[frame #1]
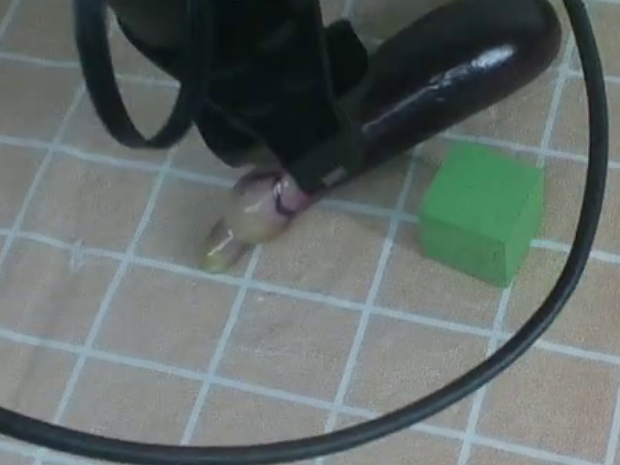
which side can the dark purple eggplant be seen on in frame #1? right
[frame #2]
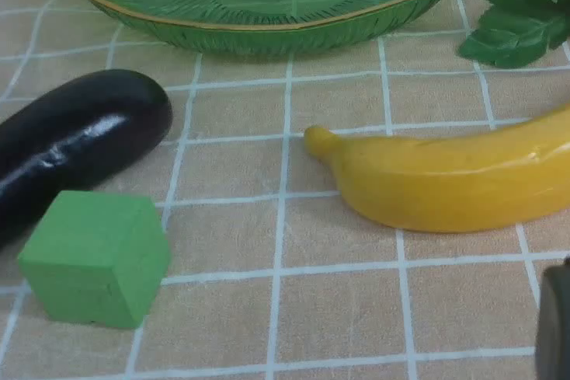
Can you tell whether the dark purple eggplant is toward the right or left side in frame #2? left
